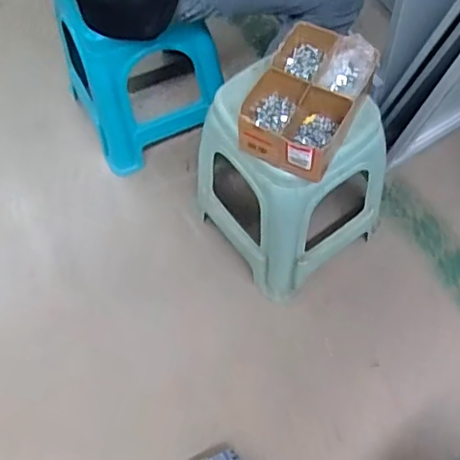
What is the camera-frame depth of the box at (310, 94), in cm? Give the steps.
Opposite edges: (353, 34), (281, 170)
True size across the line of sight ≈ 30.1 cm
Size in the image = √((353 − 281)² + (170 − 34)²) = 154 px
Focal length ≈ 590 px
Depth = focal length × true size / size in the image = 590 × 30.1 / 154 = 115.3 cm
